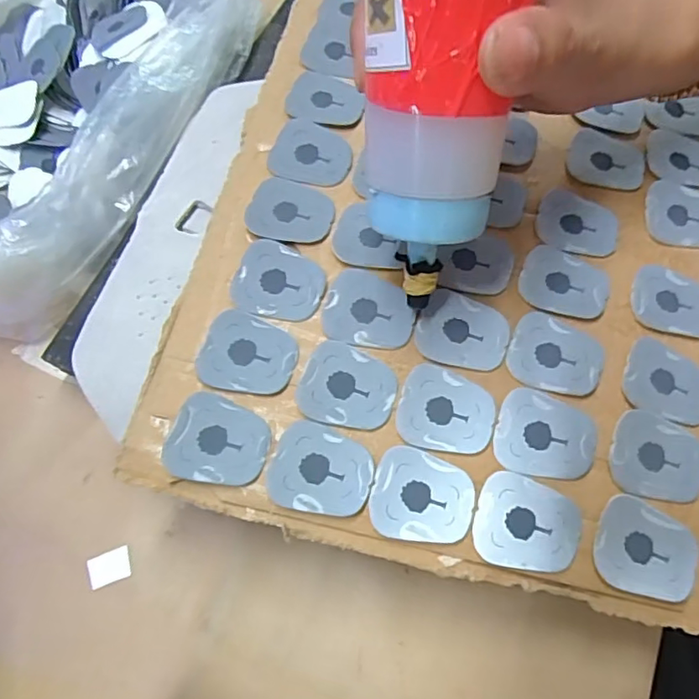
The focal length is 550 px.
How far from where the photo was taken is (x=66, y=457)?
27.6 cm

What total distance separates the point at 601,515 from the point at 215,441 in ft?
0.50

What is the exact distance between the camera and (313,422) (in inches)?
8.58

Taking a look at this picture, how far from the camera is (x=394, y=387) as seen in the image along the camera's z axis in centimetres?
22.6

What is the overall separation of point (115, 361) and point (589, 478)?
0.660 ft

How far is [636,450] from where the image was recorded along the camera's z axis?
224 mm

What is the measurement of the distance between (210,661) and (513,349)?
0.18m

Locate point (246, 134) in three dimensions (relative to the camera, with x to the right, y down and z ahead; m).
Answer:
(-0.051, -0.107, 0.274)

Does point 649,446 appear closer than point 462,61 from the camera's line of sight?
No

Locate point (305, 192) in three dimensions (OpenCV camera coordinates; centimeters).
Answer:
(-2.1, -7.4, 25.9)

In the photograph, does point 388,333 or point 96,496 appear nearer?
point 388,333

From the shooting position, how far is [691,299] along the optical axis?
0.26m

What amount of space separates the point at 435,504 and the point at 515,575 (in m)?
0.04

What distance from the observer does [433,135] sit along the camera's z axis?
0.563ft

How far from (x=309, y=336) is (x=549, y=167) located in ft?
0.50

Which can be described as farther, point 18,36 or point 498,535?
point 18,36

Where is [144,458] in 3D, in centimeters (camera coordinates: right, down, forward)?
(-8.1, 4.3, 21.6)

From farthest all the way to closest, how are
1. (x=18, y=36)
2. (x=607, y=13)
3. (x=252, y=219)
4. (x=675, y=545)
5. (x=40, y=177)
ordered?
(x=18, y=36) > (x=40, y=177) > (x=252, y=219) > (x=675, y=545) > (x=607, y=13)

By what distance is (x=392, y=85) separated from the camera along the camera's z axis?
169 millimetres

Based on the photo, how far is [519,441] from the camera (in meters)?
0.22

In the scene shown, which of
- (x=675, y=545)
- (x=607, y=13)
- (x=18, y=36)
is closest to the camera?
(x=607, y=13)

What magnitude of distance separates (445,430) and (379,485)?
3.5 cm

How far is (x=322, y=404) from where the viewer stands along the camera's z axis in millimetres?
220
